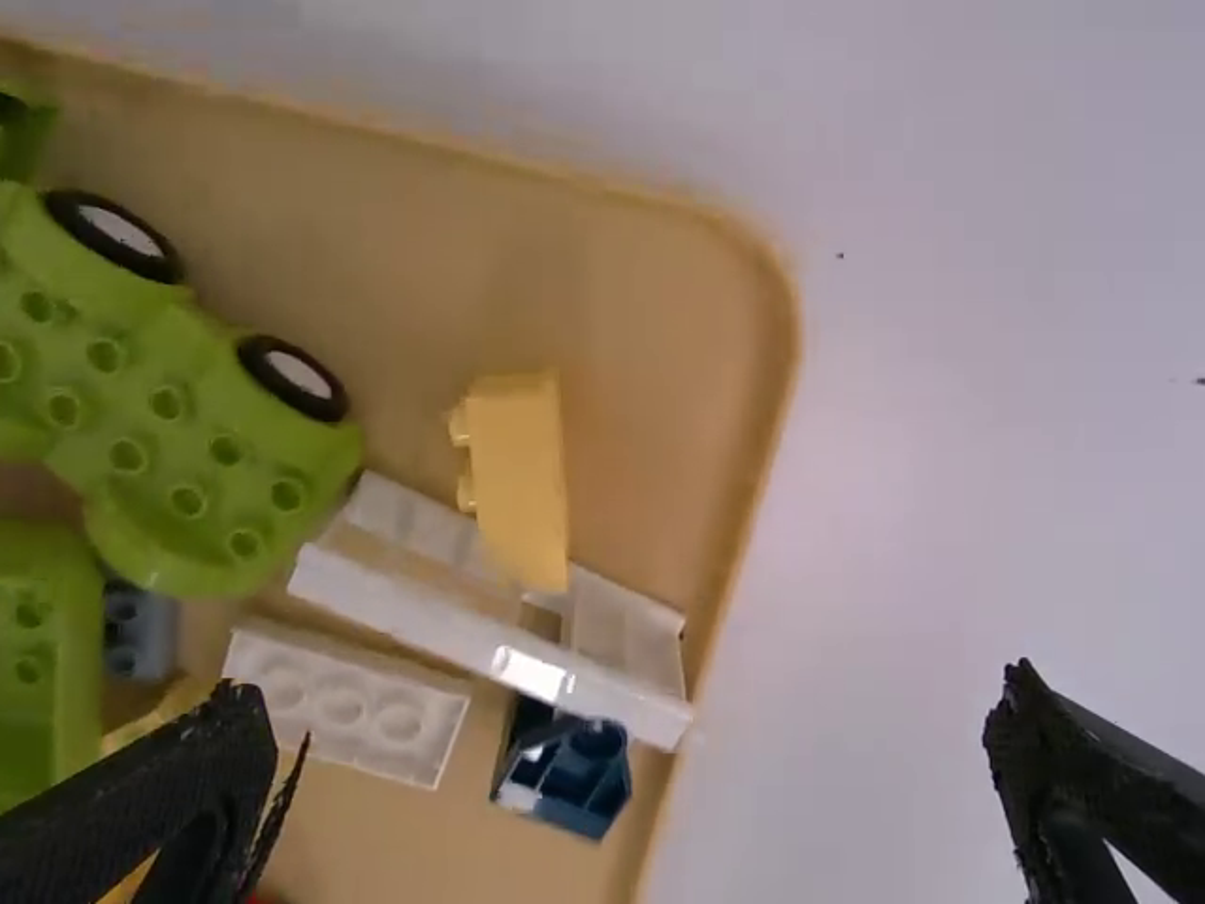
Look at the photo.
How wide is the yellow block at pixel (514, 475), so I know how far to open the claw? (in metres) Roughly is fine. ~0.03 m.
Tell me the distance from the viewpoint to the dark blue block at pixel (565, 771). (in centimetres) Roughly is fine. ~19 cm.
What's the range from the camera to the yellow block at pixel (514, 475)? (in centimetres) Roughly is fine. ~17 cm.
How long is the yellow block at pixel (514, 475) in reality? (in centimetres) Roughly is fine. ~5 cm.
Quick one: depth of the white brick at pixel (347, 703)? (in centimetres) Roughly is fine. ~20 cm.
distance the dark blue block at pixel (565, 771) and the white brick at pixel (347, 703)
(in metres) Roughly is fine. ~0.07 m.
